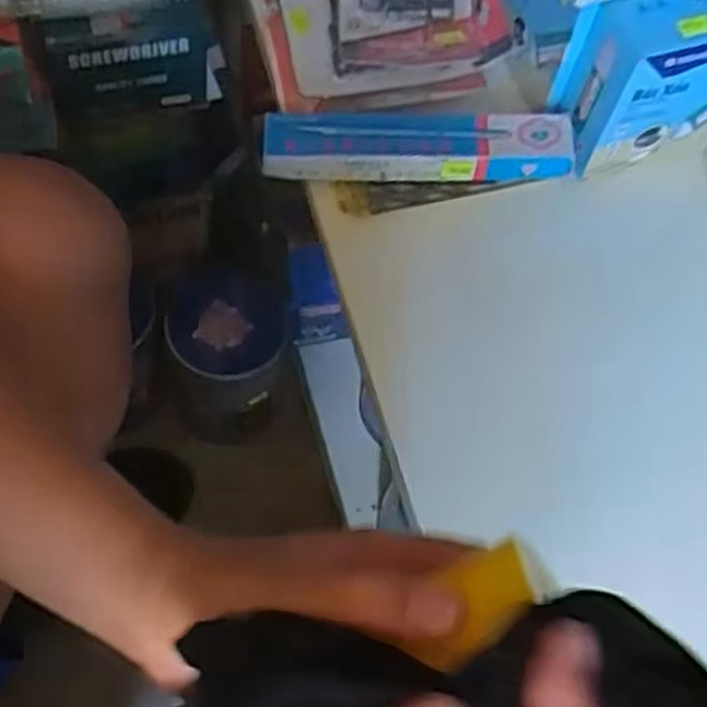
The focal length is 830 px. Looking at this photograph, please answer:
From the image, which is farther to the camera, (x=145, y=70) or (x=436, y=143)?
(x=145, y=70)

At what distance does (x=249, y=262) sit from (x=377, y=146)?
267 mm

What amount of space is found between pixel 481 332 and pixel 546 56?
19.5 centimetres

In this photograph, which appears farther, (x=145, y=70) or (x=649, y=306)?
(x=145, y=70)

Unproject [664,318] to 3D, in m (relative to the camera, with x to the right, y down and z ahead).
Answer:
(0.201, -0.020, 0.584)

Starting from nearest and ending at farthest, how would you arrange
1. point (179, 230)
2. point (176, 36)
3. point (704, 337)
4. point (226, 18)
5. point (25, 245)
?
1. point (25, 245)
2. point (704, 337)
3. point (176, 36)
4. point (179, 230)
5. point (226, 18)

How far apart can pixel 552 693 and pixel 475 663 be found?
22mm

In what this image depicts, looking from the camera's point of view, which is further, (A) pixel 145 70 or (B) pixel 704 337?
(A) pixel 145 70

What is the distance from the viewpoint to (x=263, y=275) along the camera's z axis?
812 mm

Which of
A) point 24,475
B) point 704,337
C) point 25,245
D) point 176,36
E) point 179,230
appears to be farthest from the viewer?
point 179,230

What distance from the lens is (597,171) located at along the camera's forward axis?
0.621m

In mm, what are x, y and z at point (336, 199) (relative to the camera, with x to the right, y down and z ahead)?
(-15, -105, 603)

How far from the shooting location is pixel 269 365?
77.4 centimetres

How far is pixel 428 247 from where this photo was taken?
0.597 m

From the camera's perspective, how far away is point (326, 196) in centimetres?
60.2

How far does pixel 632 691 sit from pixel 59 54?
58.2cm

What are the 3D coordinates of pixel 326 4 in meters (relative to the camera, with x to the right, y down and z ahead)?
(-0.023, -0.247, 0.636)

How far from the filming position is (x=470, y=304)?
59.0cm

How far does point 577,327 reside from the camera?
23.18 inches

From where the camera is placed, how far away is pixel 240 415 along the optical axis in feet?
2.796

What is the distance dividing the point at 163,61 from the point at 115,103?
2.24 inches

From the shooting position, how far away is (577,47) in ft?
1.905

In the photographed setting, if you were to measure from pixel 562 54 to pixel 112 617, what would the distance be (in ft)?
1.550
